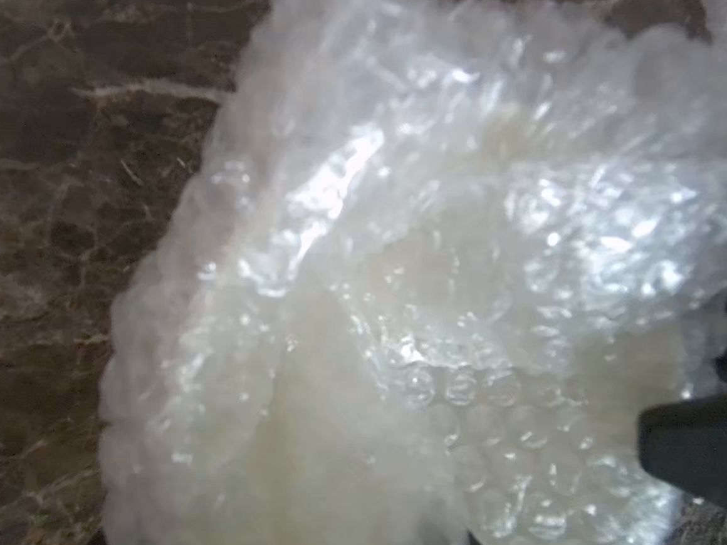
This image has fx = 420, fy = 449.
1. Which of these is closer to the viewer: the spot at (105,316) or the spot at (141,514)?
spot at (141,514)
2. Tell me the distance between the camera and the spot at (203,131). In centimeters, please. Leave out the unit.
11.8
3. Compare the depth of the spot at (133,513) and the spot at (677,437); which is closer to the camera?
spot at (133,513)
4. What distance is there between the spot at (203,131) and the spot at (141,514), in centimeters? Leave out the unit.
9.5
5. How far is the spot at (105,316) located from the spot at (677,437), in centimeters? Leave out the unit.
13.2
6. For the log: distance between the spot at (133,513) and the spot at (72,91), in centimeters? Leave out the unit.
9.9
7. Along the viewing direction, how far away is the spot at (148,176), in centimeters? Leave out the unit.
11.0
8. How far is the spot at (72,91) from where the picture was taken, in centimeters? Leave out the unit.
10.0
